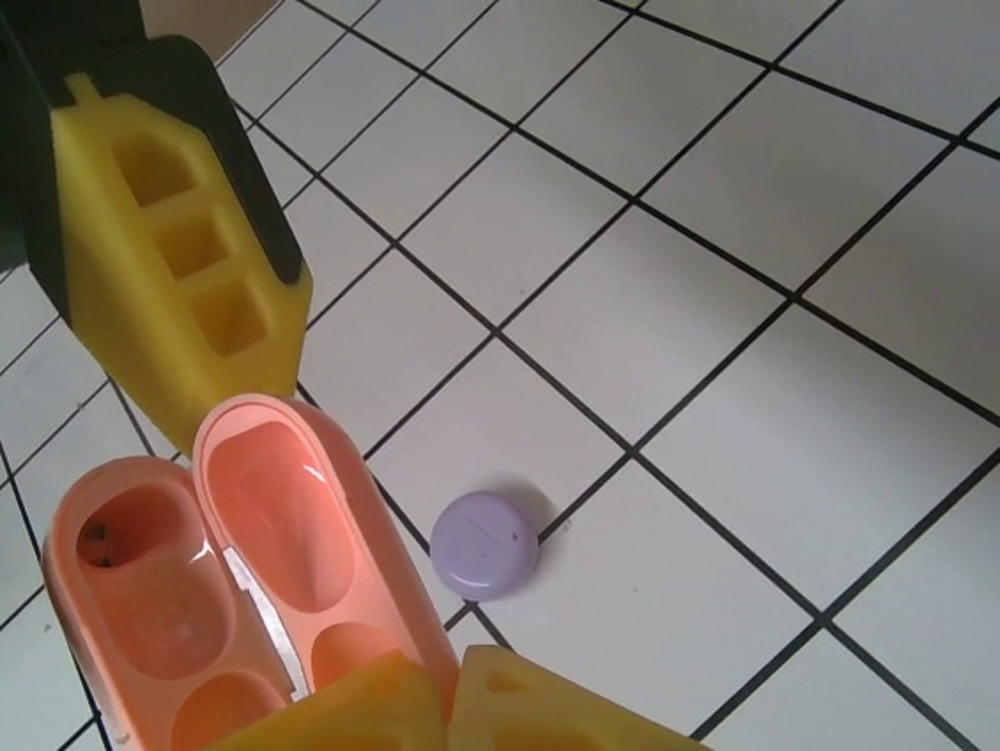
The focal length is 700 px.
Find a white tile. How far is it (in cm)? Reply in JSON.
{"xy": [816, 450], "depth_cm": 28.4}
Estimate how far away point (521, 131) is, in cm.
41.8
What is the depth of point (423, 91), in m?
0.468
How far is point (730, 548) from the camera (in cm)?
28.4
